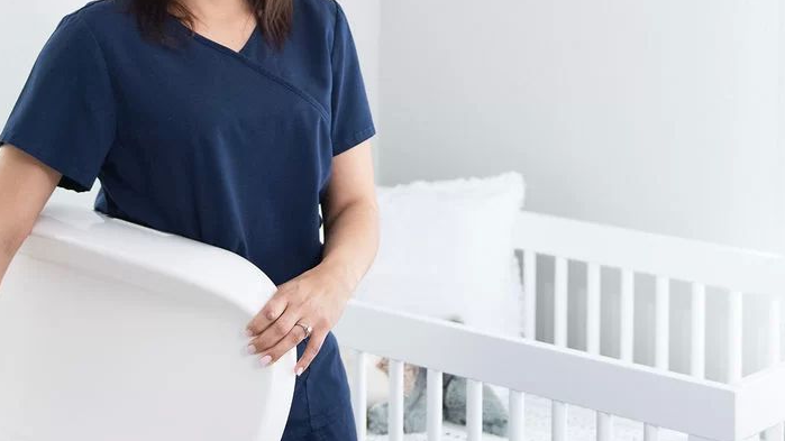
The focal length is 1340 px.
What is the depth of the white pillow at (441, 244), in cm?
236.3
